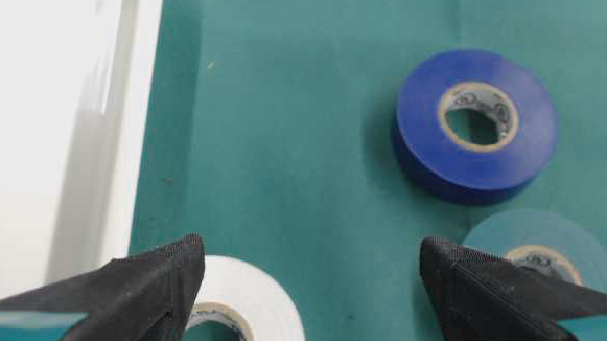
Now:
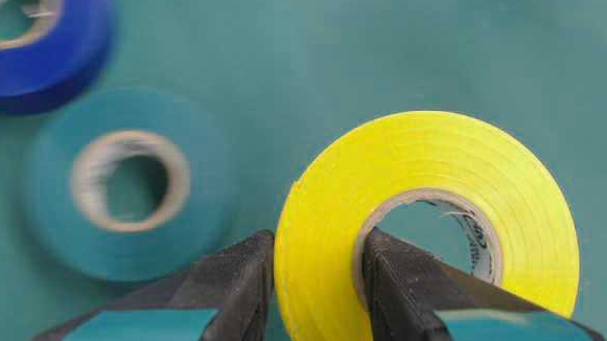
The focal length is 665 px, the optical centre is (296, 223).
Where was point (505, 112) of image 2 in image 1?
out of view
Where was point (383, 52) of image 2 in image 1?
out of view
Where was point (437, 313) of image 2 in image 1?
on the gripper
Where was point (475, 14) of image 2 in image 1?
out of view
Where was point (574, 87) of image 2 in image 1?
out of view
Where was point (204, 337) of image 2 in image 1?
on the gripper
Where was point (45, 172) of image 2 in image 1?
hidden
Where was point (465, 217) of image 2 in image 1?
out of view
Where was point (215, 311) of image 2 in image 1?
on the gripper
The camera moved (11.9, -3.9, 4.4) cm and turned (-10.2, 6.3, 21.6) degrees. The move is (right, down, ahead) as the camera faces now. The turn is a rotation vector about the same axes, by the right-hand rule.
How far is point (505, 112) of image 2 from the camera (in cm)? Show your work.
In image 1: out of view, so can't triangulate
Estimated depth ≈ 26.5 cm
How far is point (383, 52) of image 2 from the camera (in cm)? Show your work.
In image 1: out of view, so can't triangulate
Estimated depth ≈ 26.9 cm
